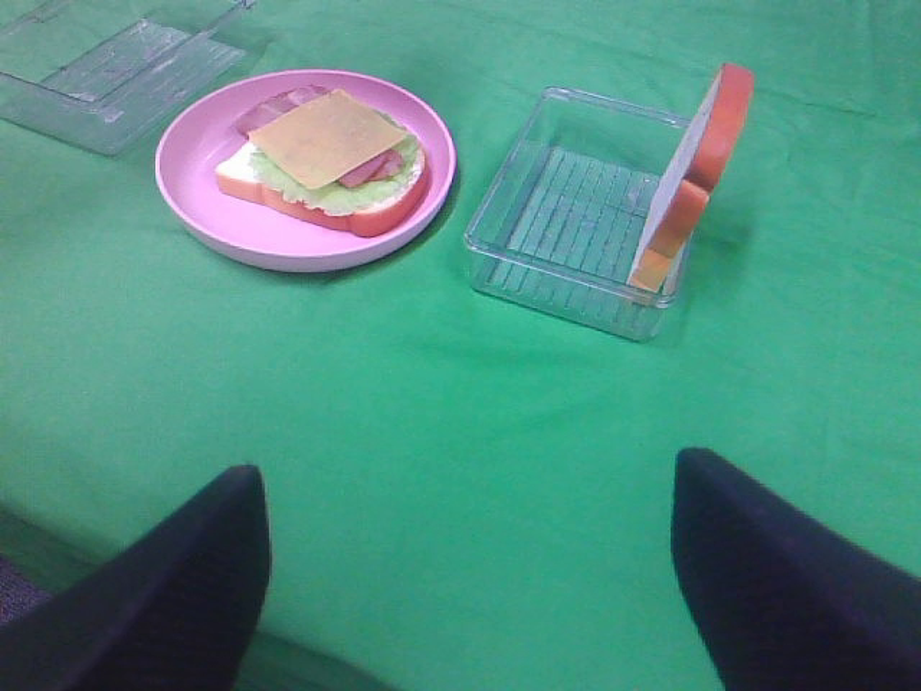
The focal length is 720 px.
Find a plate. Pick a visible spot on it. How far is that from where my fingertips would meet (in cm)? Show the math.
Where the fingertips would meet: pixel (461, 506), depth ≈ 12.0 cm
Plate: pixel (256, 236), depth ≈ 48.7 cm
Ahead = object depth - fingertip depth = 48.7 - 12.0 = 36.7 cm
Right of the fingertips ≈ -13.8 cm
Down from the fingertips ≈ -8.7 cm
Total distance = sqrt(ahead^2 + right^2 + down^2) = sqrt(36.7^2 + (-13.8)^2 + (-8.7)^2) = 40.2 cm
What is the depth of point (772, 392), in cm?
43.1
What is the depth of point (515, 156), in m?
0.524
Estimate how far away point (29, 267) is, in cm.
46.1
